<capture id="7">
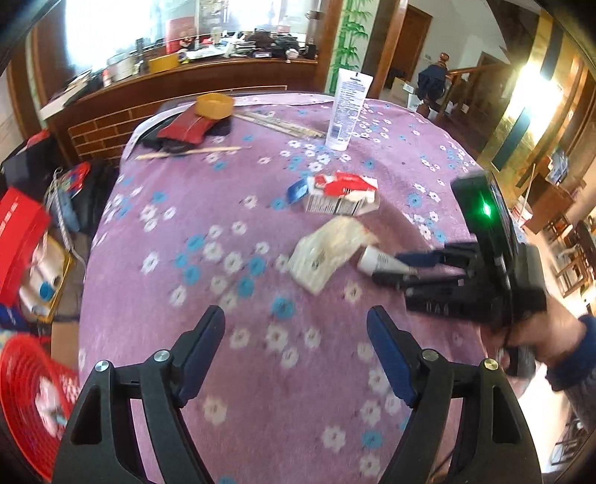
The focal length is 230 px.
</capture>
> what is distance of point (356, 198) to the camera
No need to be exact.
approx. 0.28 m
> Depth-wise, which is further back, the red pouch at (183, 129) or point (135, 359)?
the red pouch at (183, 129)
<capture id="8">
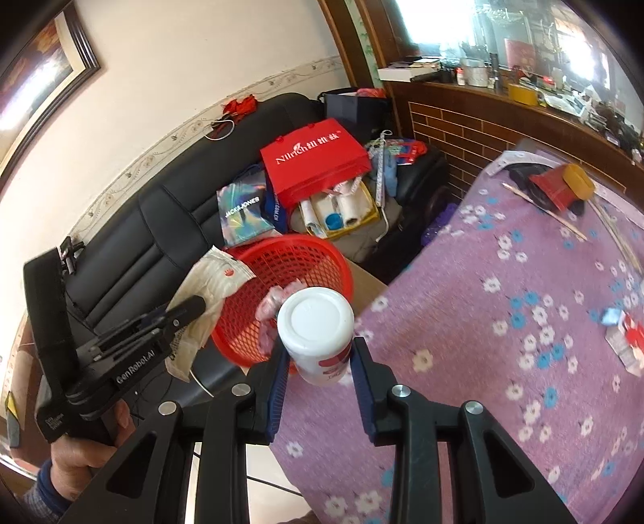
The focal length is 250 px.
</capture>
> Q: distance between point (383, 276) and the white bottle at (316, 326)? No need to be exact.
approx. 0.84 m
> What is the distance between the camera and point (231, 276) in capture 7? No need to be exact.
approx. 0.24 m
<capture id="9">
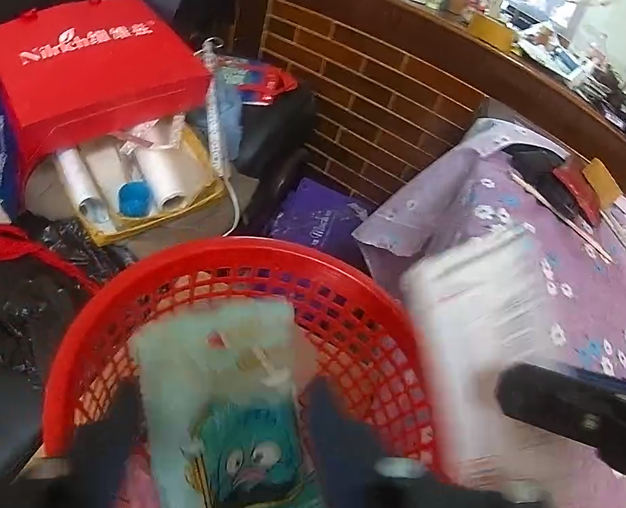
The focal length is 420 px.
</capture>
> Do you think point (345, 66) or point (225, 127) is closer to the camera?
point (225, 127)
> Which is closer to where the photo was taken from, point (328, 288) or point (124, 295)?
point (124, 295)
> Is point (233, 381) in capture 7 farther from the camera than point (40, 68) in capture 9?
no
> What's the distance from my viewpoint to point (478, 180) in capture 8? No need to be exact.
approx. 0.41 m
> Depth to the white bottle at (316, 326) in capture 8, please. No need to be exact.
approx. 0.10 m
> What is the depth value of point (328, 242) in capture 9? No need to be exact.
approx. 1.04 m
